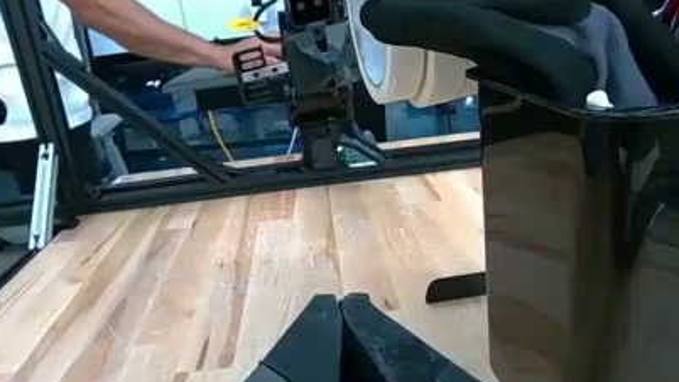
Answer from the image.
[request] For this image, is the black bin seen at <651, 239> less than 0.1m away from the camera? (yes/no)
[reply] No.
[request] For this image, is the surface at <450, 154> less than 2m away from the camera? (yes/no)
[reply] Yes.
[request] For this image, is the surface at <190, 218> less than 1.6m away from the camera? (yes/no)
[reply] Yes.
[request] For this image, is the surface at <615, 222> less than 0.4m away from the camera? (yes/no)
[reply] Yes.
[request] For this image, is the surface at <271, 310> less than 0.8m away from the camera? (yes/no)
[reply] Yes.
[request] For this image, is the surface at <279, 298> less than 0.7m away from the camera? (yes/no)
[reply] Yes.
